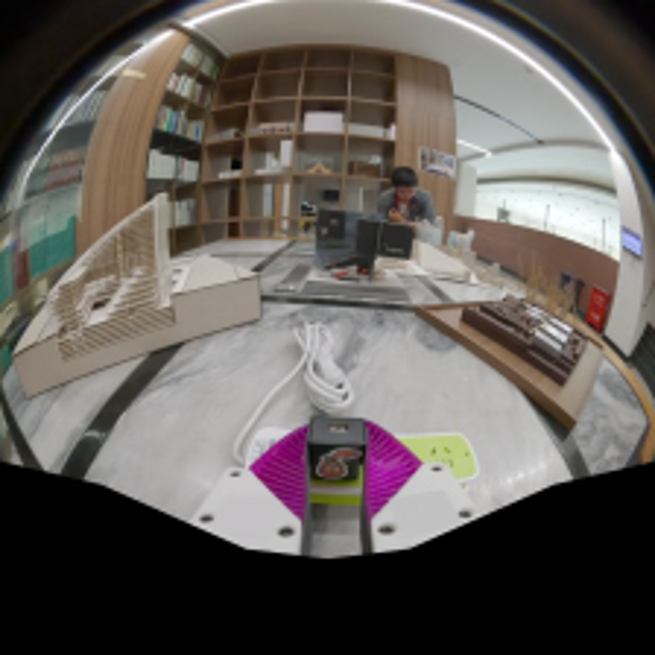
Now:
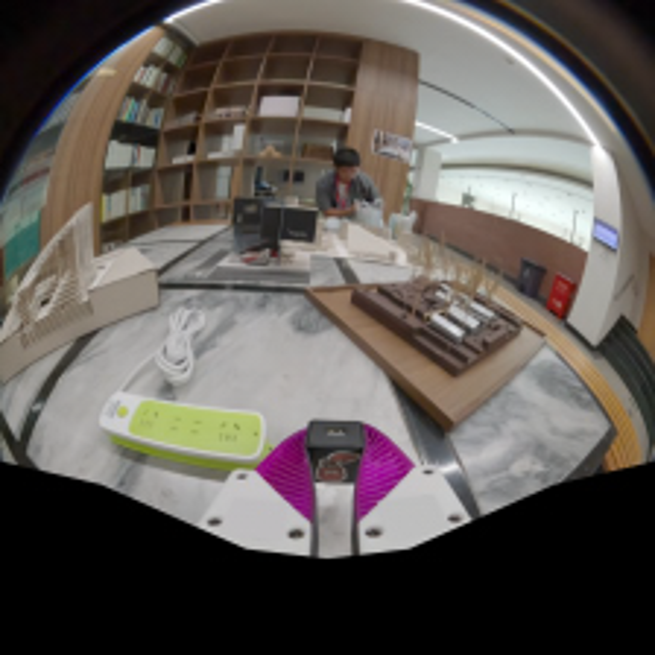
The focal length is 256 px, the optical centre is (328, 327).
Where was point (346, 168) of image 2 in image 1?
[404, 187]
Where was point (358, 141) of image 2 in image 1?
[405, 159]
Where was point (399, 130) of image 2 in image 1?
[443, 147]
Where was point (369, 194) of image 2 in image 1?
[429, 213]
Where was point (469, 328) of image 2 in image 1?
[562, 343]
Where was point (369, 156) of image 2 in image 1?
[417, 173]
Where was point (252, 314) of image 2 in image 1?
[376, 331]
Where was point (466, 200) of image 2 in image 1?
[501, 214]
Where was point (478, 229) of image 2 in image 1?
[518, 245]
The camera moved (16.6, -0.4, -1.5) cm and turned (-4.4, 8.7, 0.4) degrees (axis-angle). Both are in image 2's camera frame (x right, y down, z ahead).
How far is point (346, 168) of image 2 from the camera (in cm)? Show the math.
Match in image 1: (404, 187)
Lens distortion: too large to triangulate
Depth by eye: about 150.4 cm
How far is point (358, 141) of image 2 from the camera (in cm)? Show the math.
Match in image 1: (405, 159)
Lens distortion: too large to triangulate
Depth by eye: about 224.5 cm
